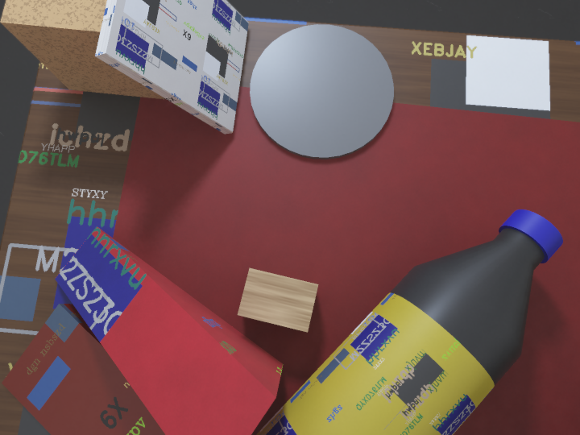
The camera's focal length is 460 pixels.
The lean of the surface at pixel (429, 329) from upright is 66 degrees.
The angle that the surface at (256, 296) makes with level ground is 0 degrees.
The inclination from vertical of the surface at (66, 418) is 71 degrees.
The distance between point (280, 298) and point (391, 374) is 7.4 centimetres.
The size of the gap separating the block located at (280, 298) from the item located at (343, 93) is 8.2 centimetres.
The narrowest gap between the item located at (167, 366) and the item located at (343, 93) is 11.2 centimetres.
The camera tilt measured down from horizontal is 79 degrees.
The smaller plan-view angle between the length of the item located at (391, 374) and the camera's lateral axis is 45 degrees.
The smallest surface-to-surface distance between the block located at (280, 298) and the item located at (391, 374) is 1.7 centimetres.
